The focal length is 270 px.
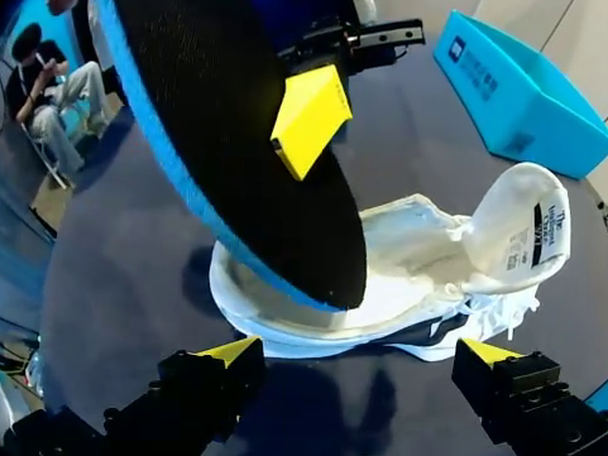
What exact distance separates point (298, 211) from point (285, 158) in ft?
0.058

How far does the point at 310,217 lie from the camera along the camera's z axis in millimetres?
93

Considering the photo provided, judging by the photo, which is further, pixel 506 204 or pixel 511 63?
pixel 511 63

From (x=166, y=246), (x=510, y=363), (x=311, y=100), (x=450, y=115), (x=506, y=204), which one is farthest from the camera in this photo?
(x=450, y=115)

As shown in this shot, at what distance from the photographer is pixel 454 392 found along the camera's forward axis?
181 millimetres

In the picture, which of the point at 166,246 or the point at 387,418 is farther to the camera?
the point at 166,246

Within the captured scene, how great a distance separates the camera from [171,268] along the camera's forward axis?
0.785ft

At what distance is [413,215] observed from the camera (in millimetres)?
144

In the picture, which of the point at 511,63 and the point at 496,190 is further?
the point at 511,63

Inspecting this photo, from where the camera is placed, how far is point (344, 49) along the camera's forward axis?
0.119 meters

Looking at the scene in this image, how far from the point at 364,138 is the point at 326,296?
11.12 inches

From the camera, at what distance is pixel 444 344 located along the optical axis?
172mm

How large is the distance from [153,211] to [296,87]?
0.245 meters

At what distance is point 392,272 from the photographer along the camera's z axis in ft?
0.669

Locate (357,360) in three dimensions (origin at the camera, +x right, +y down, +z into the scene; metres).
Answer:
(0.041, 0.112, 0.201)

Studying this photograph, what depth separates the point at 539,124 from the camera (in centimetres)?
25.5

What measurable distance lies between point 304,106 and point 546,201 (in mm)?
119

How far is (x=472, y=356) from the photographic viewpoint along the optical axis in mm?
75

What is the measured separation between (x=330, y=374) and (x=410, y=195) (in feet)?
0.685

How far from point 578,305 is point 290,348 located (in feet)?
1.282

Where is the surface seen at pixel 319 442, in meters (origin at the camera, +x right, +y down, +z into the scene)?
(0.002, 0.175, 0.167)

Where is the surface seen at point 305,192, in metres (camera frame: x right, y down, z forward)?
(0.000, -0.012, 0.093)

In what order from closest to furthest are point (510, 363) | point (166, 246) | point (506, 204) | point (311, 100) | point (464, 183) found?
point (510, 363)
point (311, 100)
point (506, 204)
point (166, 246)
point (464, 183)
